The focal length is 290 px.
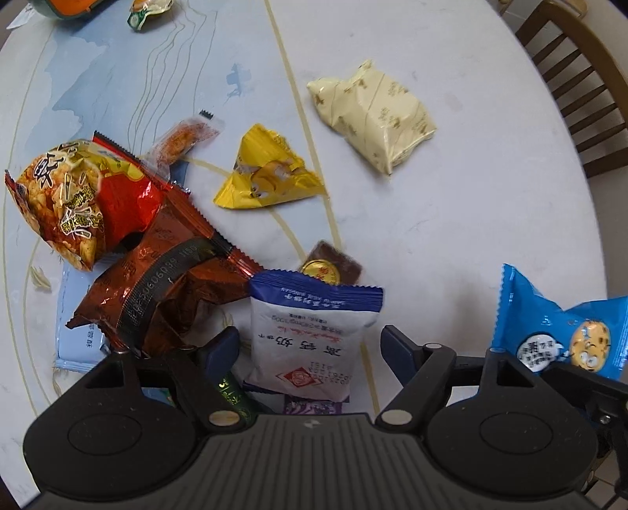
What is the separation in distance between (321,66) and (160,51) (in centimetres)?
14.4

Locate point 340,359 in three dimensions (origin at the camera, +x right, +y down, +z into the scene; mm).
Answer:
(15, 49, 141)

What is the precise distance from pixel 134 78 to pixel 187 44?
5.4cm

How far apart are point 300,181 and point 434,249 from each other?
100 millimetres

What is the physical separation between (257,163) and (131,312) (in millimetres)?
96

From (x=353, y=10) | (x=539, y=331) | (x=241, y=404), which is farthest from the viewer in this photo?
(x=353, y=10)

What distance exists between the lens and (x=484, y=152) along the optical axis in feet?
0.65

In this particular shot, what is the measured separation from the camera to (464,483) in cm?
3.8

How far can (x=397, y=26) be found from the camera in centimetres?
20.6

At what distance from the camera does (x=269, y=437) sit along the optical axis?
0.180 feet

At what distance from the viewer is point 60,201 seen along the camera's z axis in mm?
103

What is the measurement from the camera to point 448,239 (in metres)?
0.19

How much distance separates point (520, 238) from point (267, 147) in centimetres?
20.4

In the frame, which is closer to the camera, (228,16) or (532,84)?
(228,16)

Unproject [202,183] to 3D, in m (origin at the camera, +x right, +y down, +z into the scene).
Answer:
(-0.070, -0.051, 0.178)

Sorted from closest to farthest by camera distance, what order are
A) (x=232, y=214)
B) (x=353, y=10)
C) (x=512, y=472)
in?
(x=512, y=472)
(x=232, y=214)
(x=353, y=10)

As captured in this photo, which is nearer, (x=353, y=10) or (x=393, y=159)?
(x=393, y=159)

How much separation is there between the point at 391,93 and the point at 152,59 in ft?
0.66

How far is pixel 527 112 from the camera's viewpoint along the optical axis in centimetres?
21.0

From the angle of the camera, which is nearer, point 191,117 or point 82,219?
point 82,219

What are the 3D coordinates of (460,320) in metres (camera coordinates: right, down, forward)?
(0.106, 0.041, 0.185)

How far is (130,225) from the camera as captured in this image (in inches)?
5.81

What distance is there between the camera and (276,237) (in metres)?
0.18
